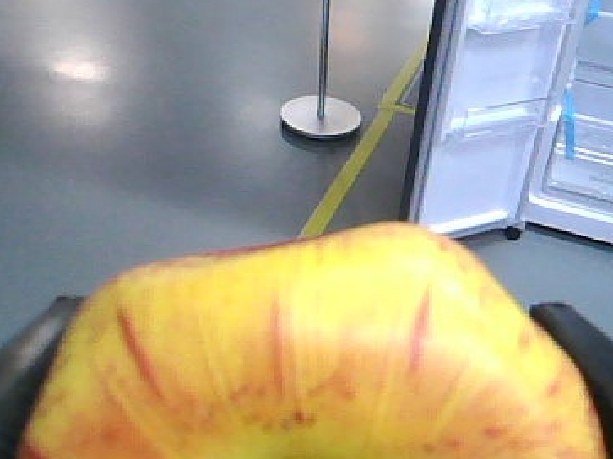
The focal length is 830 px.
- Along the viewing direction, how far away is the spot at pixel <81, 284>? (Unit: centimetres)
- 201.1 centimetres
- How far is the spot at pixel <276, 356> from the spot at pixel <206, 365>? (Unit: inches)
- 0.3 inches
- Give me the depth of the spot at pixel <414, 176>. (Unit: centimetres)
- 200.6 centimetres
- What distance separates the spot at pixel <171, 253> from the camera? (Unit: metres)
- 2.136 metres
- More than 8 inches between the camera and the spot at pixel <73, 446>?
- No
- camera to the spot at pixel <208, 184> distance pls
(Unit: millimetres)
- 2413 millimetres
